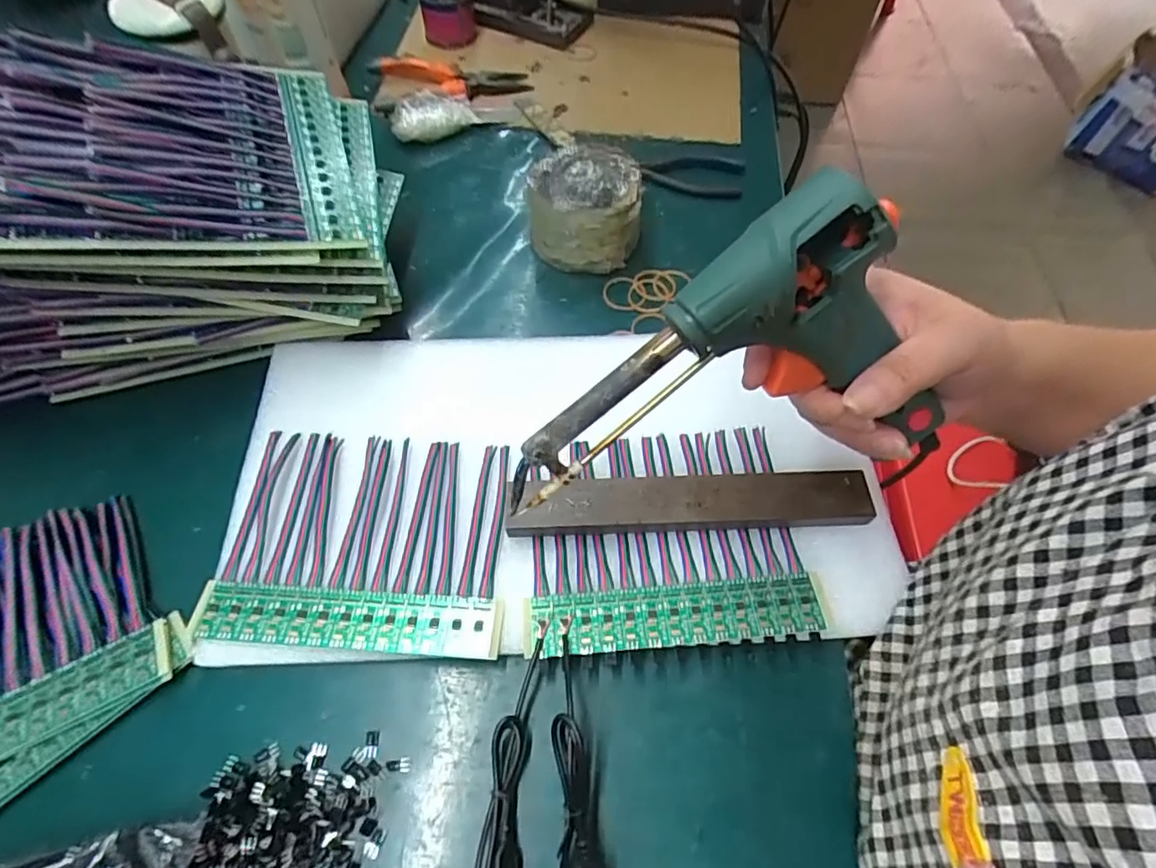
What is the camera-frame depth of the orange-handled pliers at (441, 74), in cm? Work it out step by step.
Edges: (369, 67), (531, 91)
Real size parallel to the image plane ≈ 15.1 cm
Size in pixels = √((531 − 369)² + (91 − 67)²) = 164 px
Focal length ≈ 590 px
Distance from the camera = focal length × real size ÷ size in pixels = 590 × 15.1 ÷ 164 = 54.3 cm
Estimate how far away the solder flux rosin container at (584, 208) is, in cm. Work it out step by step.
Edges: (584, 143), (584, 273)
Real size parallel to the image plane ≈ 10.0 cm
Size in pixels = 273 − 143 = 130 px
Distance from the camera = focal length × real size ÷ size in pixels = 590 × 10.0 ÷ 130 = 45.4 cm
